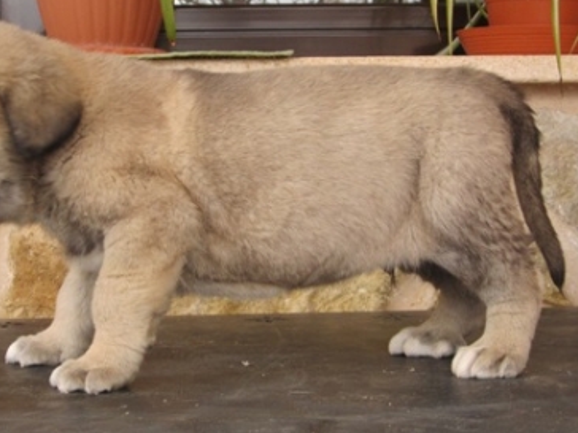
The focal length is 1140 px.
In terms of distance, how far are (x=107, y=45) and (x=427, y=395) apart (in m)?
1.50

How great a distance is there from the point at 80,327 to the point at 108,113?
40cm

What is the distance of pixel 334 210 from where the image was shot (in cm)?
194

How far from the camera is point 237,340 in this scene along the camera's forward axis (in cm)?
224

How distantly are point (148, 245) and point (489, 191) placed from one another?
0.58 metres

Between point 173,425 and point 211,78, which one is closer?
point 173,425

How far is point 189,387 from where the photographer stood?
69.1 inches

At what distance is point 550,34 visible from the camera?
9.53 feet

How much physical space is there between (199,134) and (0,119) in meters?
0.33

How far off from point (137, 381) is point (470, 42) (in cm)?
157

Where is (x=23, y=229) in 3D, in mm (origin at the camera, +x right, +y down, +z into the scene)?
(-656, 31, 2799)

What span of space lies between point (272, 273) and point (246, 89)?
0.33 m

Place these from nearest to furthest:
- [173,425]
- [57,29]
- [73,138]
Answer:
[173,425]
[73,138]
[57,29]

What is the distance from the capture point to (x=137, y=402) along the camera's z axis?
5.39 feet

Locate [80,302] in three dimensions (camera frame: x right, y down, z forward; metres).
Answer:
(-0.37, 0.15, 2.01)

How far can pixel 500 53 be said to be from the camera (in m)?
2.94

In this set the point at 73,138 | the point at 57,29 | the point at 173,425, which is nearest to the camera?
the point at 173,425

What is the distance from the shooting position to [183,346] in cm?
216

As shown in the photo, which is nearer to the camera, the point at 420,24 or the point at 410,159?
the point at 410,159

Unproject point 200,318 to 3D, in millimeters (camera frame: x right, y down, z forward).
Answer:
(-200, 231, 2590)

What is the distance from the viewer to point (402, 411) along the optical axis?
5.19 feet

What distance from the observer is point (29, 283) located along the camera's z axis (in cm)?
284

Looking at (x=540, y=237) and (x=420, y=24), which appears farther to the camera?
(x=420, y=24)
